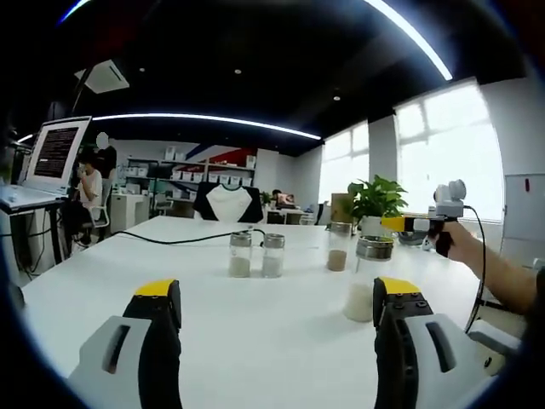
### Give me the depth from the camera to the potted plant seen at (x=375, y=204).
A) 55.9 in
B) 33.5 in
B

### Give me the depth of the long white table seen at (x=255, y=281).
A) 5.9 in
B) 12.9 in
B

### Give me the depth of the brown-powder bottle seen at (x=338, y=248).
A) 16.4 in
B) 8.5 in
A

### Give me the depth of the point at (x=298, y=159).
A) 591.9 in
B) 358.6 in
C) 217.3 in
C

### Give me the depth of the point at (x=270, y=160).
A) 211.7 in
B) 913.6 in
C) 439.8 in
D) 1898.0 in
A

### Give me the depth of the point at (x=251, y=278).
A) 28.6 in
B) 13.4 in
B

